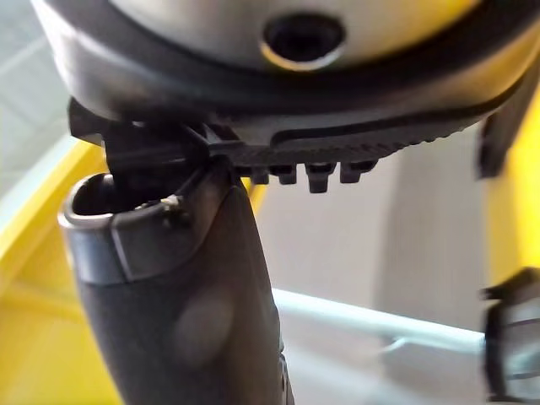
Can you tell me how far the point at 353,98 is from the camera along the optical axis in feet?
0.173

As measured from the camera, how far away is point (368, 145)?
72 mm

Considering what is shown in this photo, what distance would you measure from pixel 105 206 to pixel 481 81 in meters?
0.088

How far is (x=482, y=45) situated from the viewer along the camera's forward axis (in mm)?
47

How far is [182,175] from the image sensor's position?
6.2cm

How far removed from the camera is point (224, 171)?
66mm

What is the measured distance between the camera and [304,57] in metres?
0.049

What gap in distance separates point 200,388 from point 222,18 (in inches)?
3.07

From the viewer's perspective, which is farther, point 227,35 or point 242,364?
point 242,364

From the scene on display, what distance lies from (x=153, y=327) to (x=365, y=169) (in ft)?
0.287

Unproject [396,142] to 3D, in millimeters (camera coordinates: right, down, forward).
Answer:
(32, -17, 68)

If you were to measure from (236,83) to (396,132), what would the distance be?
4.0 centimetres

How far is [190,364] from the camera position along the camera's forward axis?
0.058 metres

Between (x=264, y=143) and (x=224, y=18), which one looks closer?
(x=224, y=18)

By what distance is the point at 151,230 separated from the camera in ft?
0.158

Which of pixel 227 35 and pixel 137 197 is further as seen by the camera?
pixel 137 197

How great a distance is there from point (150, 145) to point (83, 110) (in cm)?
2.3

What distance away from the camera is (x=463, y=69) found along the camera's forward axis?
0.162 ft

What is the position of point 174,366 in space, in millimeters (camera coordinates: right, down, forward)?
(-22, 36, 57)

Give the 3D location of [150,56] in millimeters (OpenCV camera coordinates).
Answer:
(-23, -28, 47)

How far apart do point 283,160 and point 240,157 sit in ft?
0.049
